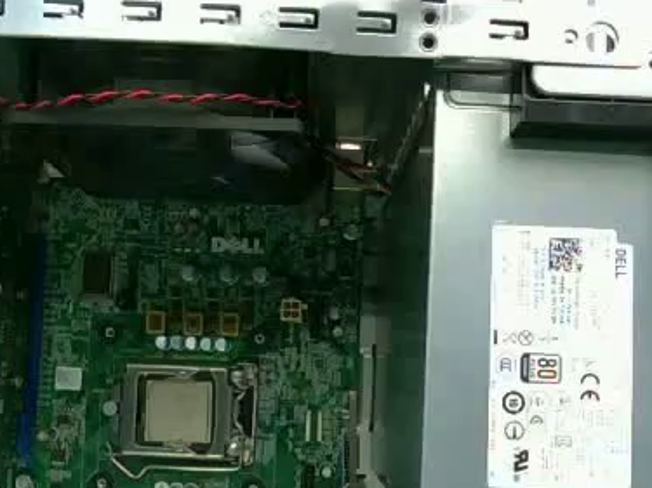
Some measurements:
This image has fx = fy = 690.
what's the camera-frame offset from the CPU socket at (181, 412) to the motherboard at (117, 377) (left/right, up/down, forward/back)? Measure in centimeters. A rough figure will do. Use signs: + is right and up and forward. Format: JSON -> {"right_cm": -3, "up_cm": 2, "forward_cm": 1}
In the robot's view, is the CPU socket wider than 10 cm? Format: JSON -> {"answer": false}
